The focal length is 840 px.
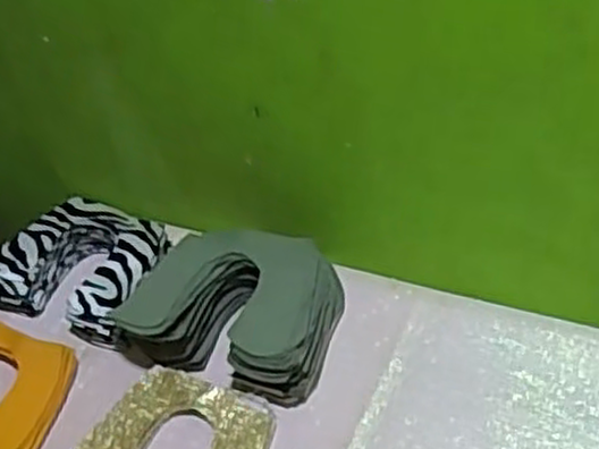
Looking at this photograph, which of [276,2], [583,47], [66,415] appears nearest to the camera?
[583,47]

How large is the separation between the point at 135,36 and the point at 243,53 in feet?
0.402

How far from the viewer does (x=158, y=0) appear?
2.408 feet

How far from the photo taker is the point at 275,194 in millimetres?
813

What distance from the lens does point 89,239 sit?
0.873 m

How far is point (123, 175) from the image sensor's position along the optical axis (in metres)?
0.942

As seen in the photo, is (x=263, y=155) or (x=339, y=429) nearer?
(x=339, y=429)

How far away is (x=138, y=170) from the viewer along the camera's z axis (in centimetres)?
91.6

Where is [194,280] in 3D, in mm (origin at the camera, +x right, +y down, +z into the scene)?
(-93, 50, 751)

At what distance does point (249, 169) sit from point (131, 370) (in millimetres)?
216

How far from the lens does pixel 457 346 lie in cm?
74.3

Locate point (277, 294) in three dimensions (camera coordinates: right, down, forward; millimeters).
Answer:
(-19, 60, 727)

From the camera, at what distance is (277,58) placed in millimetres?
706

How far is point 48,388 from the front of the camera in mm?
744

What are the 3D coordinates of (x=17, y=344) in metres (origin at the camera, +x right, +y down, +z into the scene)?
(-0.250, 0.106, 0.761)

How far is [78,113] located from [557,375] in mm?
566

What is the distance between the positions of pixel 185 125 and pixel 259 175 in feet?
0.286

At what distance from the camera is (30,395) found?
2.438 feet

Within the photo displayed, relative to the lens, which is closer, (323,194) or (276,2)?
(276,2)

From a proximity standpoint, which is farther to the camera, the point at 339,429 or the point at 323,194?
the point at 323,194

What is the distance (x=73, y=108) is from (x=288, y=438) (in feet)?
1.456

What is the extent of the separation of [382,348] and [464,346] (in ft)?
0.240

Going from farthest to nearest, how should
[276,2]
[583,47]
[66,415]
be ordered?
[66,415]
[276,2]
[583,47]
